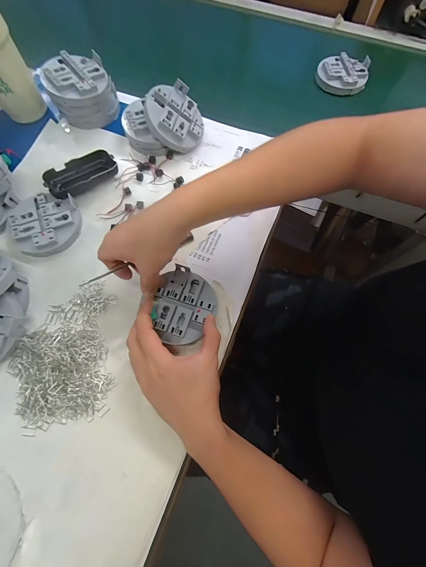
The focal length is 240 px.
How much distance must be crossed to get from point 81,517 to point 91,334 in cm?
19.5

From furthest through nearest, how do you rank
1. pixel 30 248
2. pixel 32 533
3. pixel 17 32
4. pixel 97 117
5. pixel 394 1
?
1. pixel 17 32
2. pixel 394 1
3. pixel 97 117
4. pixel 30 248
5. pixel 32 533

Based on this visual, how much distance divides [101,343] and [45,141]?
1.238 ft

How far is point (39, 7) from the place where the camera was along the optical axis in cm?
88.0

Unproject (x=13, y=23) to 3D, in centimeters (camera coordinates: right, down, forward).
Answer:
(-75.4, -98.4, 92.5)

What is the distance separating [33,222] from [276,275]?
456 mm

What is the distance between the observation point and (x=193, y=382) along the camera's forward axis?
0.842 feet

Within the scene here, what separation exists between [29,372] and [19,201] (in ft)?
0.89

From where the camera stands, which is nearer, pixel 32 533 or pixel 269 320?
pixel 32 533

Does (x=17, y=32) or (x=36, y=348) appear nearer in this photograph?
(x=36, y=348)

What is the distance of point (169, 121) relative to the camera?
0.40 metres

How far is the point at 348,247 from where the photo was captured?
43.55 inches

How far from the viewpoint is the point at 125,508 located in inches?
10.52

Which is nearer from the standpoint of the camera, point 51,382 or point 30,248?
point 51,382

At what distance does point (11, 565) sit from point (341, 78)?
873 millimetres

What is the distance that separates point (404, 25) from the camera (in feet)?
1.83

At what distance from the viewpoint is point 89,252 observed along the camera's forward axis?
1.231ft

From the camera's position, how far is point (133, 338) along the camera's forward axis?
284 mm

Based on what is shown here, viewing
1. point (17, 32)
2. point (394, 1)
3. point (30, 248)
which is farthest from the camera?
point (17, 32)

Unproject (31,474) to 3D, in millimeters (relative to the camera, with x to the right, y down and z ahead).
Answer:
(-206, 218, 279)

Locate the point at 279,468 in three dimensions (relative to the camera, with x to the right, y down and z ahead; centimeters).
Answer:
(8.1, 22.8, 30.1)

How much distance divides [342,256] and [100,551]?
3.966 feet

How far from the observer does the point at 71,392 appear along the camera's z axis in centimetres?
30.4
